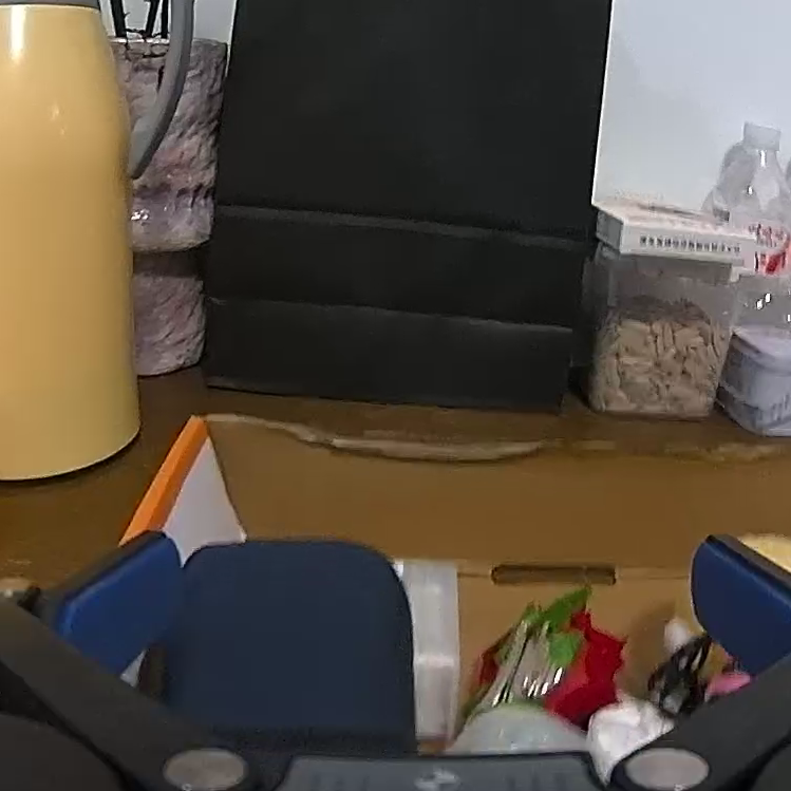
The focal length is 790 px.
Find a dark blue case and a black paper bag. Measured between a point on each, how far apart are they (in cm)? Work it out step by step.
Dark blue case: pixel (294, 632), depth ≈ 20.7 cm
Black paper bag: pixel (406, 183), depth ≈ 50.8 cm
Gap in the image plane ≈ 19.1 cm
Depth gap = 50.8 − 20.7 = 30.1 cm
Distance = √(gap in the image plane² + depth gap²) = √(19.1² + 30.1²) = 35.6 cm
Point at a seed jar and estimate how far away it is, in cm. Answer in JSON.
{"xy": [660, 342], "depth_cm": 53.9}
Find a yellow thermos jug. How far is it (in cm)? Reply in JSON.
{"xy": [19, 225], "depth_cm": 34.3}
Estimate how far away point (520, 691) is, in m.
0.240
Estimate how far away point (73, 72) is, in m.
0.349
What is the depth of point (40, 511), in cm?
35.4
